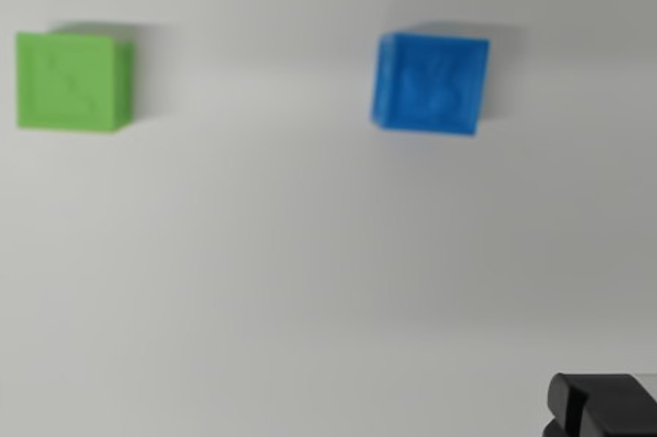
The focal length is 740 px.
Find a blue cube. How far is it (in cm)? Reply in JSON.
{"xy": [430, 76], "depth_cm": 42.2}
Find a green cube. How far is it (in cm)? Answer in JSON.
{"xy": [75, 76], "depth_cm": 41.9}
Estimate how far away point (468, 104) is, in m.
0.423
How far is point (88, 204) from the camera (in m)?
0.482
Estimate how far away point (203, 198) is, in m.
0.481
